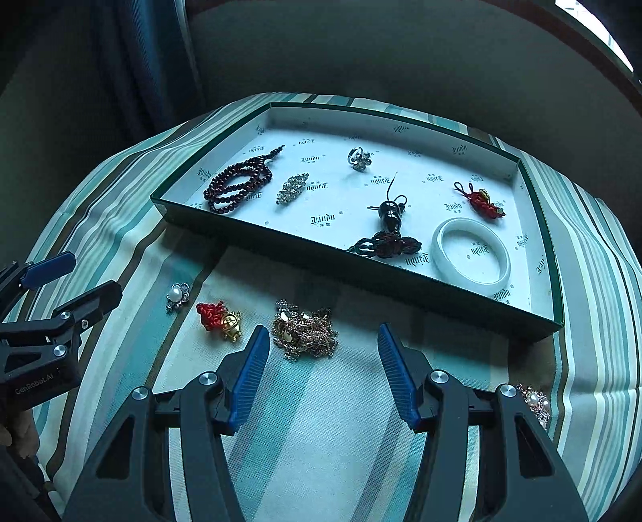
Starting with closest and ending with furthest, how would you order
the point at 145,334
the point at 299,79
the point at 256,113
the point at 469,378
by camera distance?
1. the point at 469,378
2. the point at 145,334
3. the point at 256,113
4. the point at 299,79

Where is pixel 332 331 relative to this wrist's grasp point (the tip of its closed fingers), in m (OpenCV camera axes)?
(0.003, -0.001, 0.007)

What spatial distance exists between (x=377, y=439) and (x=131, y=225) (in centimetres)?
28.7

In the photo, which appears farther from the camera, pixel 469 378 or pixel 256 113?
pixel 256 113

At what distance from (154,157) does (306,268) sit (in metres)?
0.330

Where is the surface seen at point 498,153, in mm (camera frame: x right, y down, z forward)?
(198, -131, 204)

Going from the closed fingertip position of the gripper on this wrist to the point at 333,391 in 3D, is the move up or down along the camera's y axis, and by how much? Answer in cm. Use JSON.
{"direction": "down", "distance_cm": 2.9}

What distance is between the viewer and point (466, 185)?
0.211m

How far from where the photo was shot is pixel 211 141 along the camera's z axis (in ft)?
0.704

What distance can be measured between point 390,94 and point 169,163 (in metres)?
0.576

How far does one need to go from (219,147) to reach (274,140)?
7.0 centimetres

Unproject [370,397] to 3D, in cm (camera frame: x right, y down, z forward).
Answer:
(2.4, 6.9, 11.7)

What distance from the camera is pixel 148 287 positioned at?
0.159m

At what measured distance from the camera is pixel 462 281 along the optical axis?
14.3 cm

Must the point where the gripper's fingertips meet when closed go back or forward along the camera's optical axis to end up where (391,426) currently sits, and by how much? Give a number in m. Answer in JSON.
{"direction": "back", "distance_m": 0.022}

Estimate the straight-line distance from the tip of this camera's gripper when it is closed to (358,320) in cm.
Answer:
2.4

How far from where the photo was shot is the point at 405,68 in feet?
1.473

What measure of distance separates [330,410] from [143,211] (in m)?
0.264

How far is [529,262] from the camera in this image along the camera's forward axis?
6.05 inches

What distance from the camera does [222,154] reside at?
9.21 inches

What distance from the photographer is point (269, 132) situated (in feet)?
0.917

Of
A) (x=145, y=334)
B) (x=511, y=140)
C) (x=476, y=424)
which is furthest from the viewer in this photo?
(x=511, y=140)

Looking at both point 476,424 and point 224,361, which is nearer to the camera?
point 476,424

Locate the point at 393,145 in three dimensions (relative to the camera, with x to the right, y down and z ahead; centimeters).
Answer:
(8.0, -14.3, 25.1)

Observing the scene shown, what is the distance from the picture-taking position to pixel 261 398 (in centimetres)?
11.8

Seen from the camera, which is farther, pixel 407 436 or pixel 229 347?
pixel 229 347

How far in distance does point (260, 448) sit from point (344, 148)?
0.276 m
